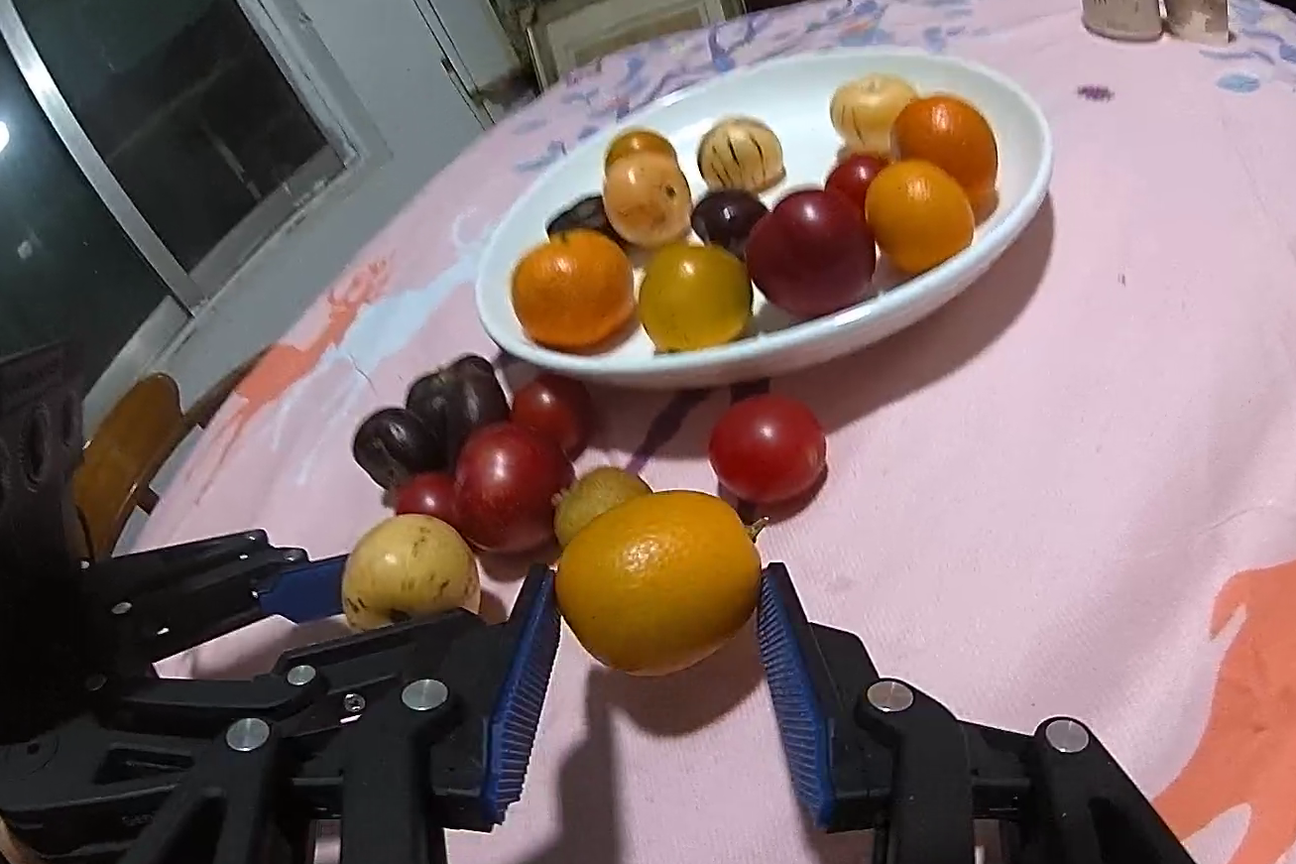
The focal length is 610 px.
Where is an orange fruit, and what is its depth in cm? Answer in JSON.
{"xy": [917, 208], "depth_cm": 16.6}
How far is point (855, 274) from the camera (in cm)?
17.3
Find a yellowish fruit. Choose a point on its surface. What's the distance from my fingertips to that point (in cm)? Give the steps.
Where the fingertips would meet: pixel (665, 594), depth ≈ 12.9 cm
Yellowish fruit: pixel (658, 580), depth ≈ 10.9 cm
Forward = object depth - fingertip depth = 10.9 - 12.9 = -2.0 cm
Right of the fingertips ≈ -0.1 cm
Down from the fingertips ≈ -0.8 cm
Distance = √(forward² + right² + down²) = √((-2.0)² + (-0.1)² + (-0.8)²) = 2.2 cm
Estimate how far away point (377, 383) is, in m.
0.310
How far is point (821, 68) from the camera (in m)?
0.297
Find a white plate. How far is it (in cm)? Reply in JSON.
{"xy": [785, 92], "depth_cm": 31.0}
